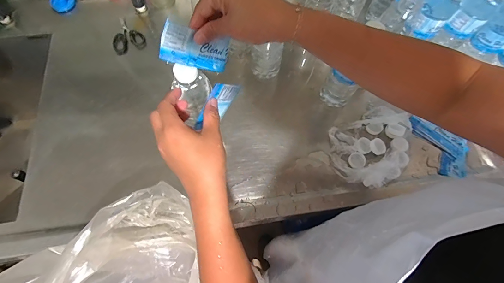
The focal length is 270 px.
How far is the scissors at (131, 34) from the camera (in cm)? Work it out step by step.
Edge pixels: (121, 18), (121, 55)
Physical span parallel to the image plane ≈ 8.7 cm
Span in pixels = 55 - 18 = 37 px
Distance = focal length × physical span / span in pixels = 270 × 8.7 / 37 = 63.5 cm
